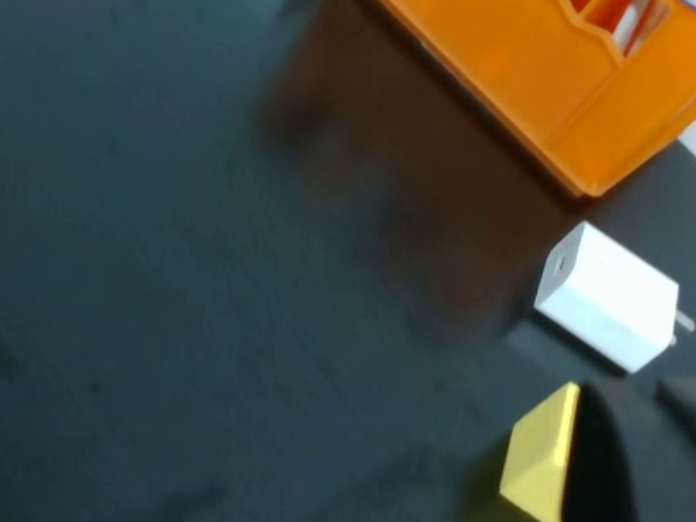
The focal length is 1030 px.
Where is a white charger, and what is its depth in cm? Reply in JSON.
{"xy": [601, 292], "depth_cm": 46.1}
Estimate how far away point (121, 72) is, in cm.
45.3
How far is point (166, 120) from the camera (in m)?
0.447
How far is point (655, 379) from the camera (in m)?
0.483
